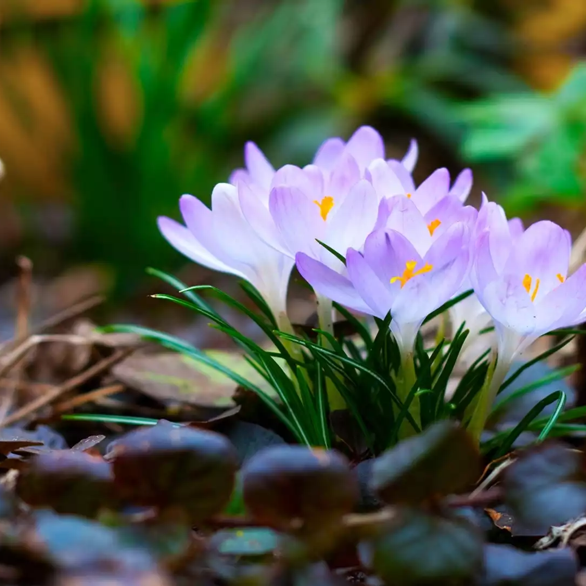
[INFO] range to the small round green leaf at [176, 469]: 9 inches.
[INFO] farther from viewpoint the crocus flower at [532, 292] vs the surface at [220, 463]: The crocus flower at [532, 292].
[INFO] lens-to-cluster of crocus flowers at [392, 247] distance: 10 inches.
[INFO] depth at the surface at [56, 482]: 9 inches.
